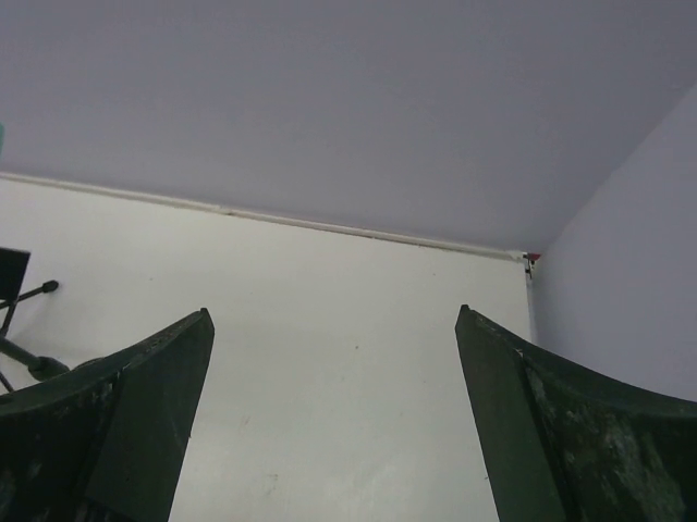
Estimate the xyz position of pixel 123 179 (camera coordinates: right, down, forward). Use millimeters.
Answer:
(-378, -138, 704)

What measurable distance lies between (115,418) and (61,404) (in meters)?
0.017

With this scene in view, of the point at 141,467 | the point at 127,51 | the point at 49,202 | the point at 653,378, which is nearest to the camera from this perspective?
the point at 141,467

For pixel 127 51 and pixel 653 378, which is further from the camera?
pixel 127 51

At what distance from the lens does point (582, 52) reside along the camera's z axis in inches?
17.25

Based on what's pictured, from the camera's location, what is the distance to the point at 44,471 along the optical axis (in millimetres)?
68

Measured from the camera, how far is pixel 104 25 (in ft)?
1.562

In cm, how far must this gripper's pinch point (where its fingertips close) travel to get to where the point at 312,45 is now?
41.3

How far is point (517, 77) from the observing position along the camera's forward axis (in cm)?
47.1

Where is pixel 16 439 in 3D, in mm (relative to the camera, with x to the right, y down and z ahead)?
(-50, 26, 63)

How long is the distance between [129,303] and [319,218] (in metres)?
0.322

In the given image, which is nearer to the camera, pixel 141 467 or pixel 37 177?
pixel 141 467

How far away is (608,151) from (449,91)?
0.226 metres

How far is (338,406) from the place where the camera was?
0.573 metres

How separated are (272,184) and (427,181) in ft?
0.782

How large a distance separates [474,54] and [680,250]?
0.298m

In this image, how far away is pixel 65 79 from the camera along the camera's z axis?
545 millimetres

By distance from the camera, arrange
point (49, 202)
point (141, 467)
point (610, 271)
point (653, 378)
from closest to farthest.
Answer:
point (141, 467) → point (653, 378) → point (610, 271) → point (49, 202)

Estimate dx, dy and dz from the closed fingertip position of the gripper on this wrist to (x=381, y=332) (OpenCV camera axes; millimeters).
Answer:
(51, 82, 484)

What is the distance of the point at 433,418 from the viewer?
0.576 m

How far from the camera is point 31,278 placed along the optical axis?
62.2 cm

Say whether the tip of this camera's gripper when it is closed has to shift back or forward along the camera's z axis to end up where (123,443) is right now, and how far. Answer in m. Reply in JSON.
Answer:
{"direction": "back", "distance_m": 0.058}

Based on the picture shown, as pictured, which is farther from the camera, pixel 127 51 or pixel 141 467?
pixel 127 51

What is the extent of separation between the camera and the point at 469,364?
13.4 centimetres

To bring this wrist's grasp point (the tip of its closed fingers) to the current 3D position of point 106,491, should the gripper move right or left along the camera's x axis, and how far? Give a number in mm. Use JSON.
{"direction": "left", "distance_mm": 43}

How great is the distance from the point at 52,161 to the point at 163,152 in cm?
20.7

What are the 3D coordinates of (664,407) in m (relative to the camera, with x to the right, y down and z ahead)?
(0.048, 0.022, 0.065)
